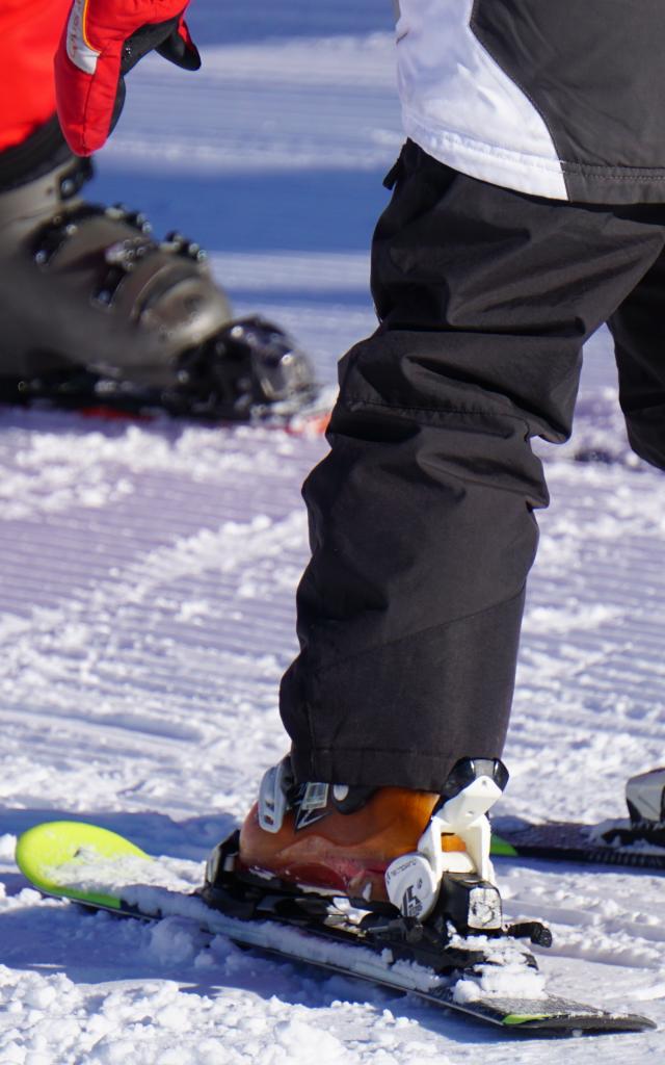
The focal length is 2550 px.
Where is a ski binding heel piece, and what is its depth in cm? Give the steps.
Location: (449, 862)
Opposite edges: (426, 918), (479, 760)
Size in the image = √((479 − 426)² + (918 − 760)²) = 167 px
Actual size ≈ 13.6 cm
Depth = focal length × actual size / size in the image = 2550 × 13.6 / 167 = 207.7 cm
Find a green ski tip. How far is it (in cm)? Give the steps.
Location: (68, 853)
Opposite edges: (16, 855), (147, 857)
Size in the image = √((147 − 16)² + (857 − 855)²) = 131 px
Actual size ≈ 12.2 cm
Depth = focal length × actual size / size in the image = 2550 × 12.2 / 131 = 237.5 cm
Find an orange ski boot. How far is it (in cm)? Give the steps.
Location: (371, 843)
Opposite edges: (220, 846), (488, 843)
Size in the image = √((488 − 220)² + (846 − 843)²) = 268 px
Actual size ≈ 22.4 cm
Depth = focal length × actual size / size in the image = 2550 × 22.4 / 268 = 213.1 cm
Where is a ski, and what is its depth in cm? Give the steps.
Location: (309, 933)
Opposite edges: (21, 848), (644, 1029)
Size in the image = √((644 − 21)² + (1029 − 848)²) = 649 px
Actual size ≈ 55.4 cm
Depth = focal length × actual size / size in the image = 2550 × 55.4 / 649 = 217.7 cm
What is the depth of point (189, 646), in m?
3.16
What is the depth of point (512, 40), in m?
2.04
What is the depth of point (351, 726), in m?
2.10
